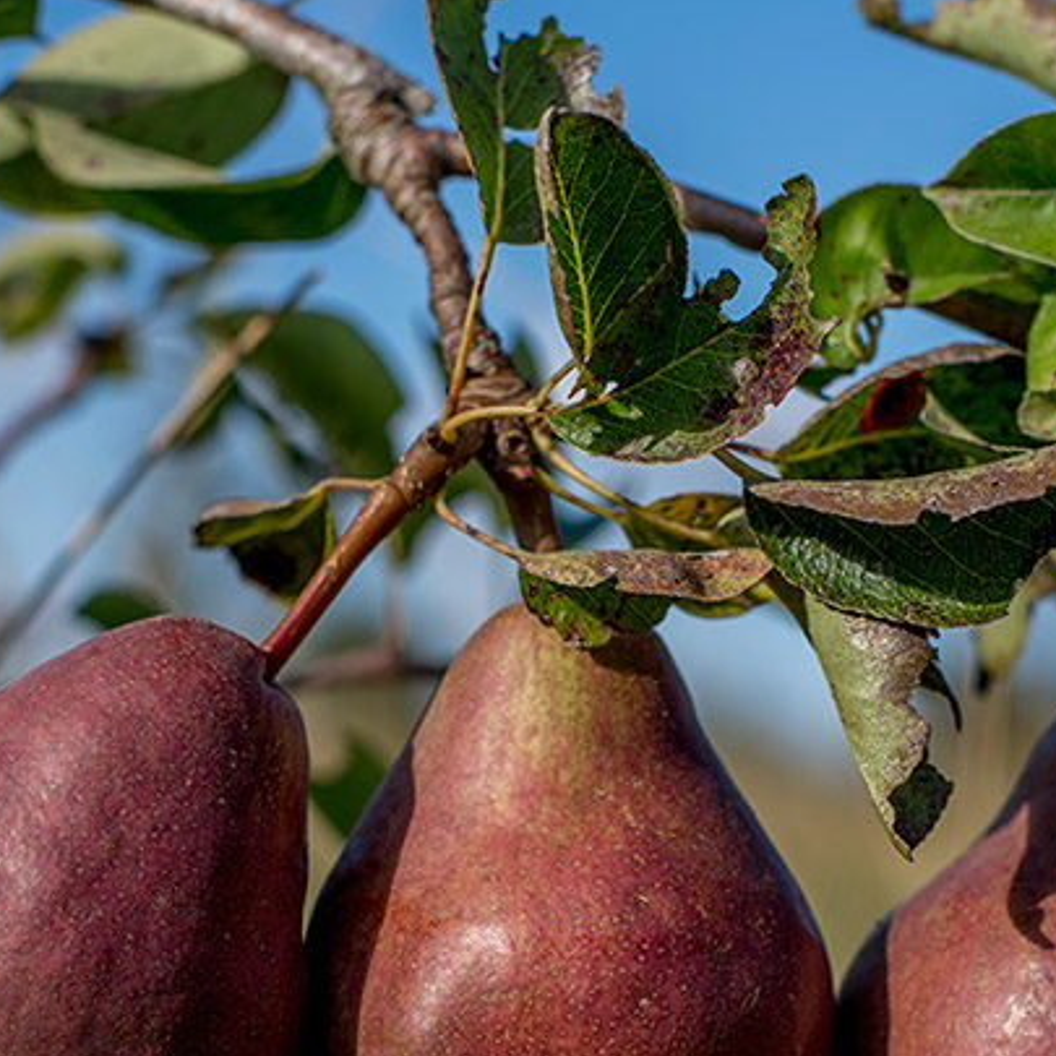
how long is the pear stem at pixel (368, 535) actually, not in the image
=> Roughly 4.4 cm.
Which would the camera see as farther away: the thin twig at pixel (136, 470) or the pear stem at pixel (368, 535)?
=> The thin twig.
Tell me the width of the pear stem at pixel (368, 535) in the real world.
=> Roughly 0.5 cm.
